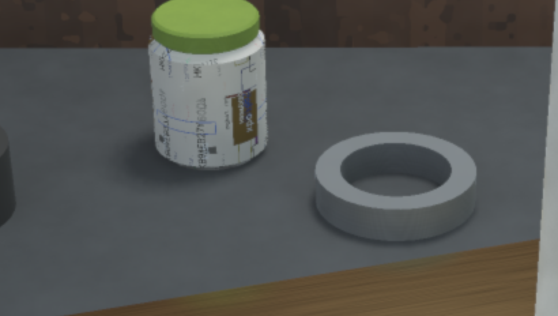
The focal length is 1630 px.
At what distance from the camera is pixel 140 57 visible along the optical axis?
132.4 centimetres

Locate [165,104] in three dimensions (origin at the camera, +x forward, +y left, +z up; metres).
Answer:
(1.138, 0.079, 0.037)

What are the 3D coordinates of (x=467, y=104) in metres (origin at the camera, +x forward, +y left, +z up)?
(1.239, -0.144, 0.041)

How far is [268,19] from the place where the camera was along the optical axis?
1418 mm

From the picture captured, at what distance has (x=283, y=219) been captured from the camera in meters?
1.09

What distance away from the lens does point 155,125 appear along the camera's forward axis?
1.16 meters

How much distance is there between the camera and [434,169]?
1.13 metres

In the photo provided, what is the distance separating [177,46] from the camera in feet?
3.65

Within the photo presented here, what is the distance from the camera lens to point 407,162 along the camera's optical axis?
3.741 feet

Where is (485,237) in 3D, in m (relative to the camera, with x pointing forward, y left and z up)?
(1.065, -0.136, -0.052)

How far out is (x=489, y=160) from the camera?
3.804 ft

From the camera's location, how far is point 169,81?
112.5cm
